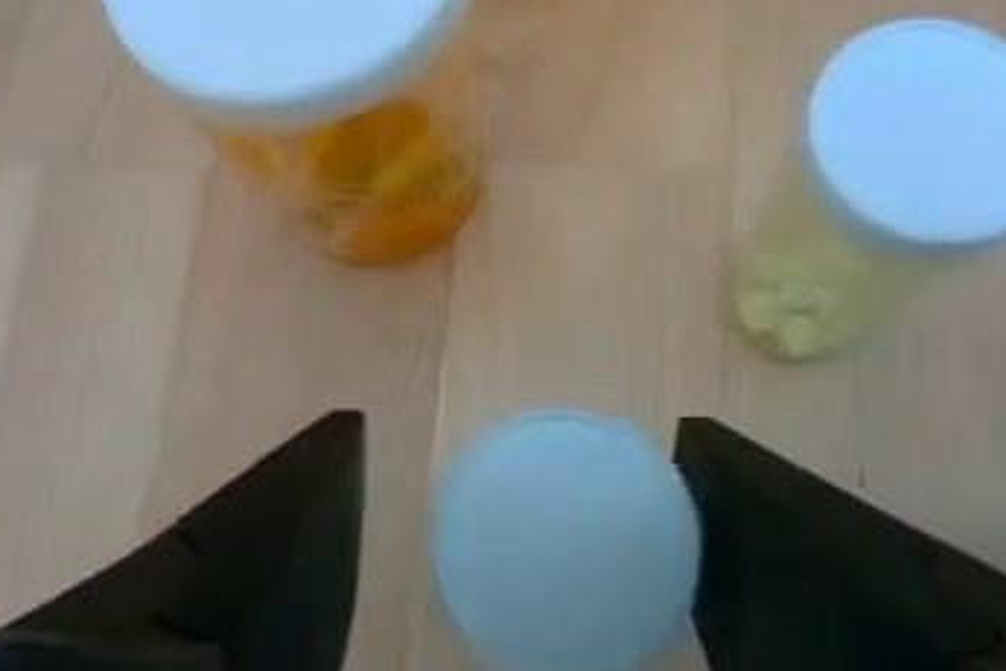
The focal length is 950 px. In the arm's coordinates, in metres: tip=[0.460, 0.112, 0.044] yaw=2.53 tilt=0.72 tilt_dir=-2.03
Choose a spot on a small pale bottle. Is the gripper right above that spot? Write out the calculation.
Small pale bottle: at (567, 552)
Going straight down, the gripper lands at: (524, 462)
Gap right in the image ≈ 0.004 m
Gap up in the image ≈ -0.012 m
Image right, in the arm's axes = (cos(yaw), sin(yaw)) = (cos(2.53), sin(2.53)) = (-0.819, 0.574)
Image up, in the arm's axes = (-sin(yaw), cos(yaw)) = (-0.574, -0.819)
Move = gap right · image right + gap up · image up = 0.004 · (-0.819, 0.574) + (-0.012) · (-0.574, -0.819) = (0.004, 0.012) m
Target = tip + move = (0.460, 0.112) + (0.004, 0.012) = (0.464, 0.124) m
Length of the move = √(0.004² + 0.012²) = 0.013 m
Lined up (within 0.02 m)? 0.013 < 0.02, so yes
